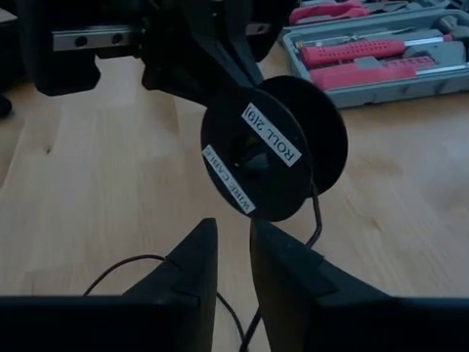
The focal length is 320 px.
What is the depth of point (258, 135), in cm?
14.5
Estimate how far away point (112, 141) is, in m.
0.318
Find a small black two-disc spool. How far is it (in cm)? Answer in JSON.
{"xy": [273, 133], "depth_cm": 13.9}
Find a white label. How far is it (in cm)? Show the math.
Location: (240, 197)
Edge pixels: (205, 149), (251, 211)
Span in pixels = √((251 - 205)² + (211 - 149)²) = 77 px
Actual span ≈ 4.2 cm
Depth = focal length × actual span / span in pixels = 320 × 4.2 / 77 = 17.5 cm
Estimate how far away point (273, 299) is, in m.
0.078
